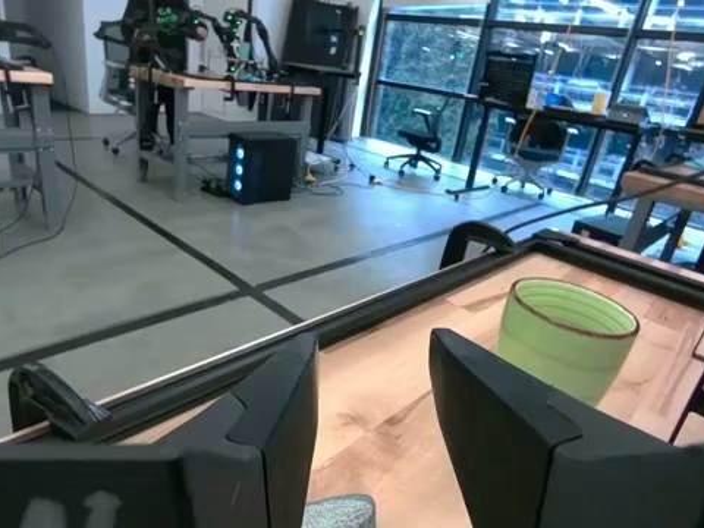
Q: What distance separates the point at (x=222, y=254) from the camera? Round it.
A: 2.7 m
Q: Depth to the point at (x=332, y=329), please. Round it.
A: 0.4 m
Q: Camera-to-point at (x=2, y=169) range? Round it.
A: 2.8 m
Q: For this image, determine the depth of the point at (x=588, y=324). Round it.
A: 0.4 m
